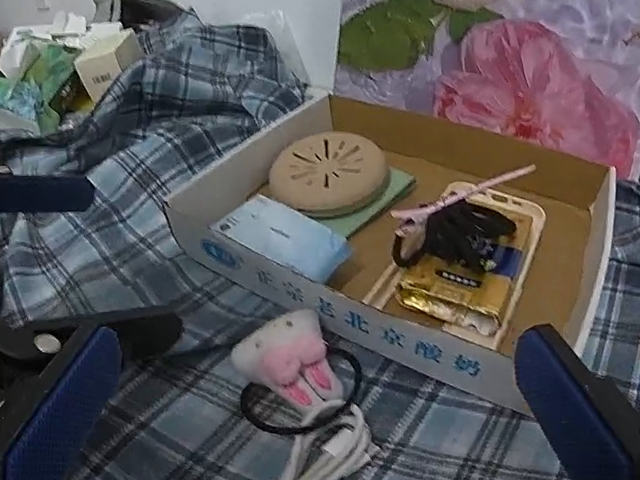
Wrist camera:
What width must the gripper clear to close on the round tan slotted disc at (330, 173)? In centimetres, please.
8 cm
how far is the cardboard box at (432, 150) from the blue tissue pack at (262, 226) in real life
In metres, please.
0.16 m
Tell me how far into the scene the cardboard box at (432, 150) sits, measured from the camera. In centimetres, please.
35 cm
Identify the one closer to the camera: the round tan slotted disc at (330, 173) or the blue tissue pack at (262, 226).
the blue tissue pack
